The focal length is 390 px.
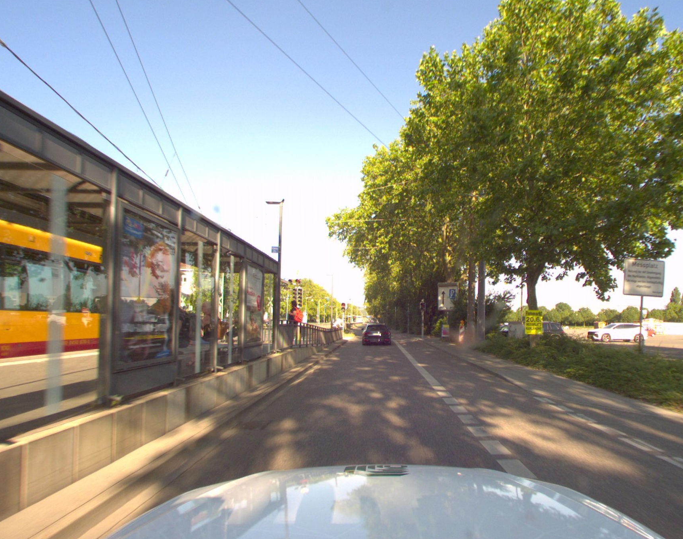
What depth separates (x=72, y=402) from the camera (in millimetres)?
4548

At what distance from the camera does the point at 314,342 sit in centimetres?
1768

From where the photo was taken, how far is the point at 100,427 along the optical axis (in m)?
3.81

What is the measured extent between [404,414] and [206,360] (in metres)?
4.13

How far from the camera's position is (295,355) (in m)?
12.7

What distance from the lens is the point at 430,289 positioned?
37.3m

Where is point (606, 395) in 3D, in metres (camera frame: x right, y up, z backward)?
(5.73, -2.66, -7.68)

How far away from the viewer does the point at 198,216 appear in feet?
23.2

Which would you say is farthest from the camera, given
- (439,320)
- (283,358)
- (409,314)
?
(409,314)

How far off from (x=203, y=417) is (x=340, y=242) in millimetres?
27498

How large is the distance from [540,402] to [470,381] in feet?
8.80

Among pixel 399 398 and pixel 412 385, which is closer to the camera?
pixel 399 398

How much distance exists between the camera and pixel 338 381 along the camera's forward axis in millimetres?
10262

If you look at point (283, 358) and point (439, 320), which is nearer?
point (283, 358)

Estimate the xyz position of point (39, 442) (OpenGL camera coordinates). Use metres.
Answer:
(-2.40, -1.38, -3.15)

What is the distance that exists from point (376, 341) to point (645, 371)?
16.1 metres

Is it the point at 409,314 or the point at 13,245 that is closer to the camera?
the point at 13,245

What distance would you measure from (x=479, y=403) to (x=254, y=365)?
16.1ft

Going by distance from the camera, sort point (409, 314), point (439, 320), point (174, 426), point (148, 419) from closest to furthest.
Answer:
point (148, 419), point (174, 426), point (439, 320), point (409, 314)

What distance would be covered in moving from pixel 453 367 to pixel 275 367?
632cm

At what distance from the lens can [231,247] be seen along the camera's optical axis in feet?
25.6

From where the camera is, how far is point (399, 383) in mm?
9693

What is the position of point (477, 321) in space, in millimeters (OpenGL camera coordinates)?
(7927, -2944, -21656)
